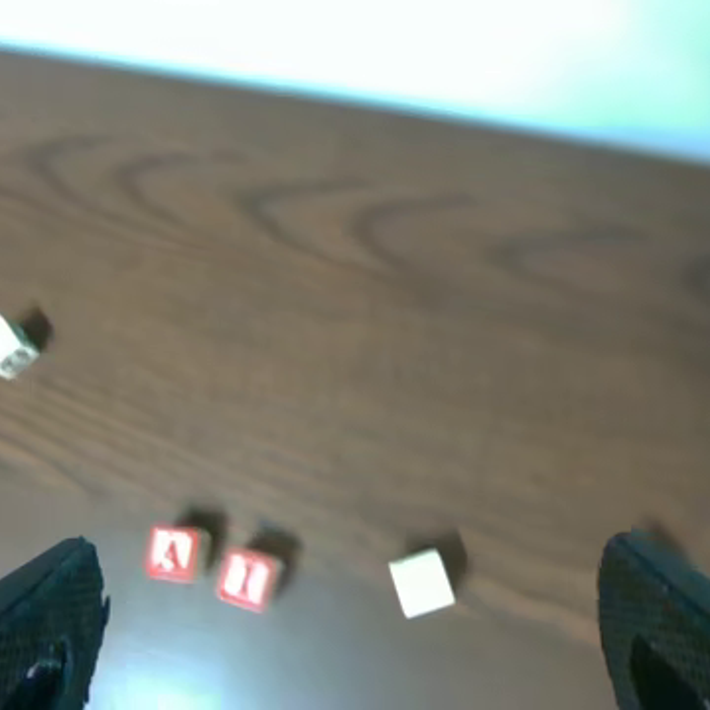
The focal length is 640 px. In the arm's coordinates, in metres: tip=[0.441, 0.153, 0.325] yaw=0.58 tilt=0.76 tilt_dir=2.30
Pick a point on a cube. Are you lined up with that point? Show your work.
Cube: at (176, 557)
Spot straight below the gripper: (412, 572)
Gap right in the picture ≈ -0.147 m
Gap up in the picture ≈ 0.007 m
Picture right, in the arm's axes = (cos(yaw), sin(yaw)) = (cos(0.58), sin(0.58)) = (0.836, 0.548)
Picture up, in the arm's axes = (-sin(yaw), cos(yaw)) = (-0.548, 0.836)
Move = gap right × picture right + gap up × picture up = -0.147 × (0.836, 0.548) + 0.007 × (-0.548, 0.836) = (-0.127, -0.075) m
New position = tip + move = (0.441, 0.153) + (-0.127, -0.075) = (0.314, 0.078) m
Distance to move = √((-0.127)² + (-0.075)²) = 0.147 m
Lined up (within 0.02 m)? 0.147 ≥ 0.02, so no
